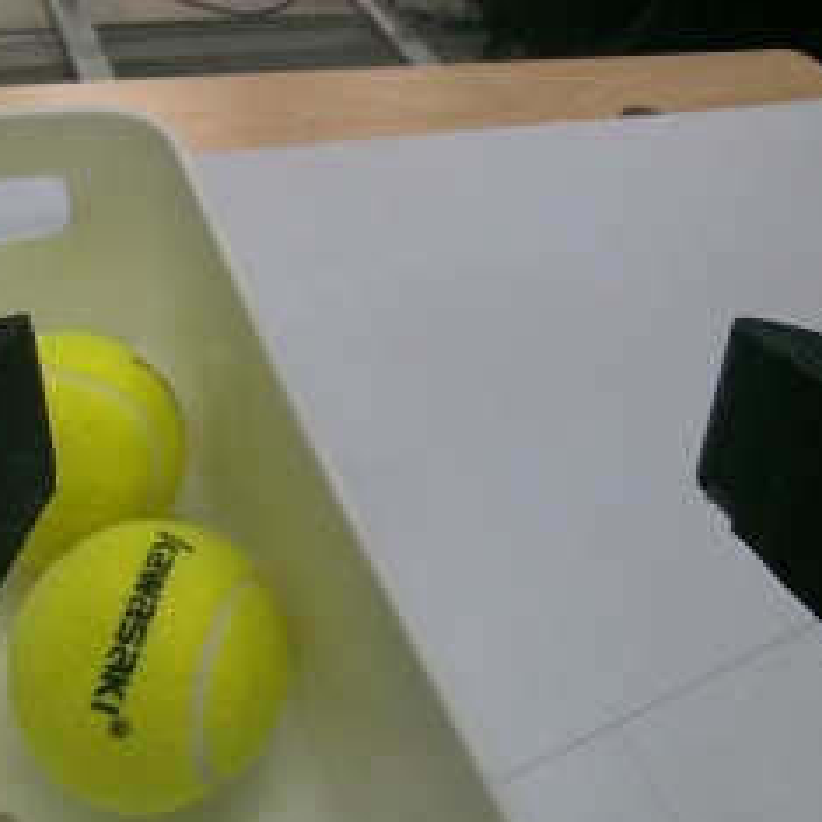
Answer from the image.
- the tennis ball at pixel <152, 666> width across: 61 mm
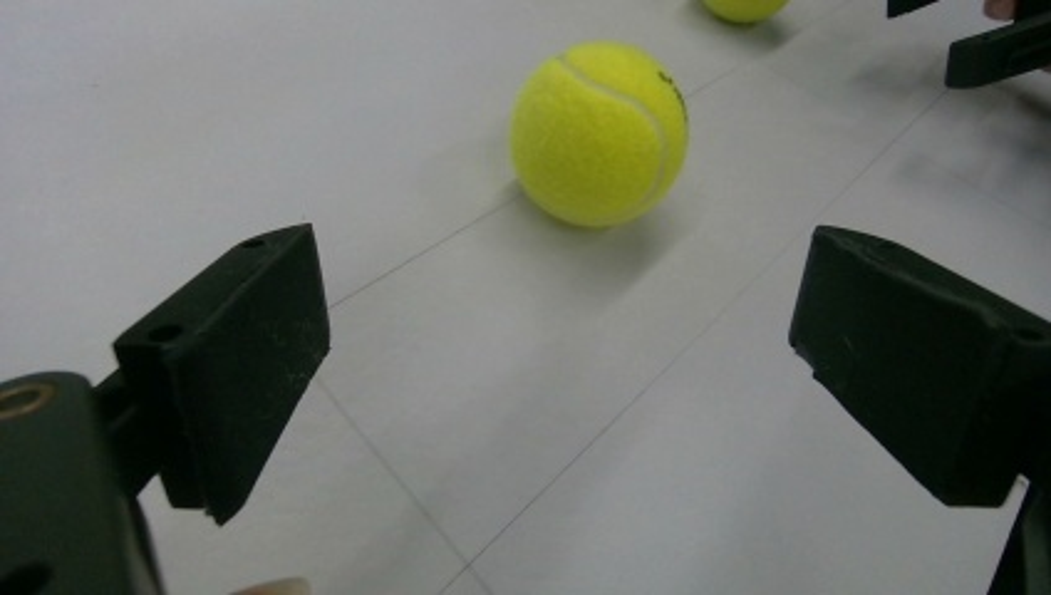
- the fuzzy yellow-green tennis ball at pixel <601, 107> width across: 60 mm
